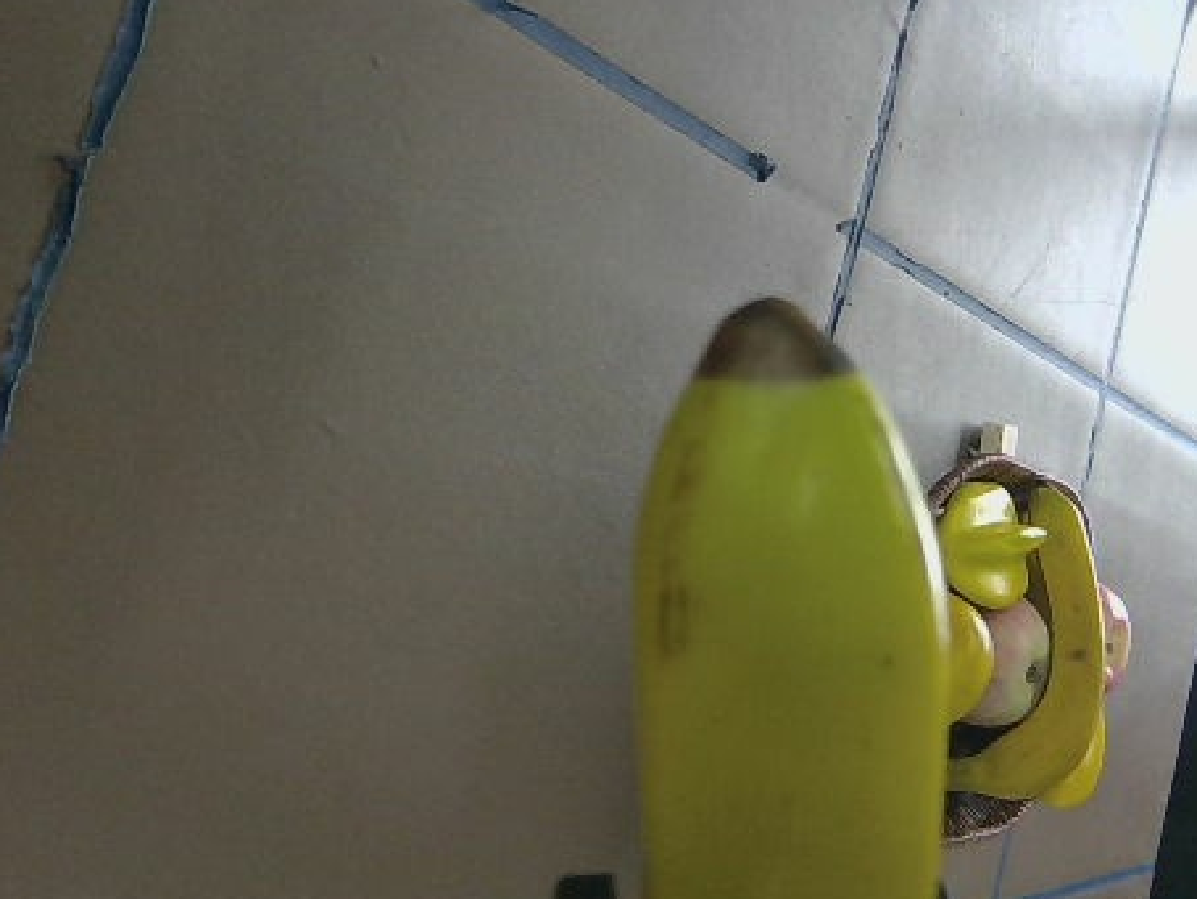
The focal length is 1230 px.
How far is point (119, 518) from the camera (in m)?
0.36
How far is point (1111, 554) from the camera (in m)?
1.01
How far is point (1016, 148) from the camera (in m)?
0.79
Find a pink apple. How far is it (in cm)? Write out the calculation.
Pixel: (1019, 628)
Opposite edges: (1000, 724), (1024, 602)
Span in pixels = sqrt((1024 - 1000)^2 + (724 - 602)^2) = 124 px
Actual span ≈ 6.9 cm
Distance = focal length * actual span / span in pixels = 1230 * 6.9 / 124 = 68.4 cm
